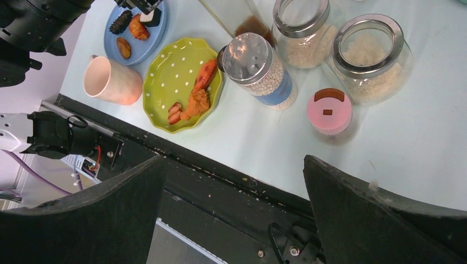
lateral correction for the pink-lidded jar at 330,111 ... Right 10.3 cm.
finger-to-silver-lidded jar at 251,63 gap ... 14.4 cm.
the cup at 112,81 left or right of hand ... Left.
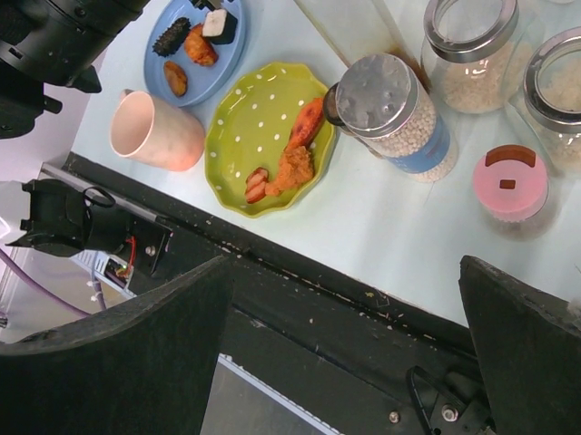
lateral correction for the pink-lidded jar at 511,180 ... Right 10.8 cm.
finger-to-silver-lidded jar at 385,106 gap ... 14.5 cm.
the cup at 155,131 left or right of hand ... Left.
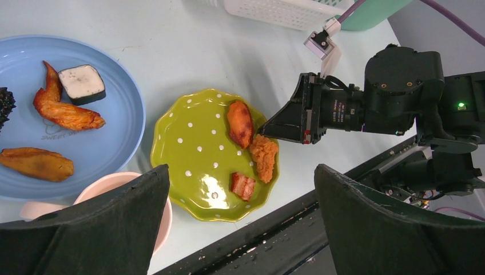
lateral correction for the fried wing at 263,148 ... Right 3.1 cm.
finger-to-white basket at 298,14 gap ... 40.9 cm.
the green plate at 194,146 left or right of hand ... Left.
